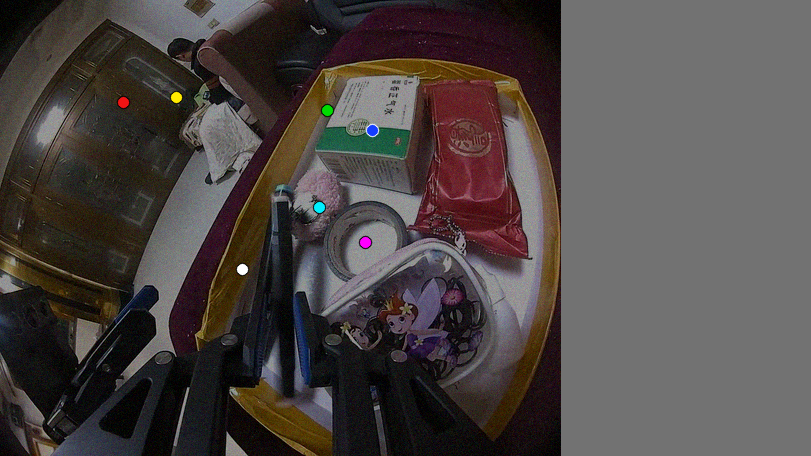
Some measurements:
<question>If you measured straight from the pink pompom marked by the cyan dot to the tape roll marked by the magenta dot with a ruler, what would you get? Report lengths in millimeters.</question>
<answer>40</answer>
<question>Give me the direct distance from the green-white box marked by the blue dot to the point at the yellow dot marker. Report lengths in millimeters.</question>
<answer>3101</answer>
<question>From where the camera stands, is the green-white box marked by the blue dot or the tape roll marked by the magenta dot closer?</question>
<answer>green-white box</answer>
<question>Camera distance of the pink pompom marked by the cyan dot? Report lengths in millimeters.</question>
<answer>147</answer>
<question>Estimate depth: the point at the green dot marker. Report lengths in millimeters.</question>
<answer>201</answer>
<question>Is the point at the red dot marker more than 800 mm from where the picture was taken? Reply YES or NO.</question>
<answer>YES</answer>
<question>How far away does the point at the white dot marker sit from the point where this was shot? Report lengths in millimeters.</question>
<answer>179</answer>
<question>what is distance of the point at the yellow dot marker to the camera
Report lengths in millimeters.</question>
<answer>2161</answer>
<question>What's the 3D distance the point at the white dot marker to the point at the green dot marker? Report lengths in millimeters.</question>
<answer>189</answer>
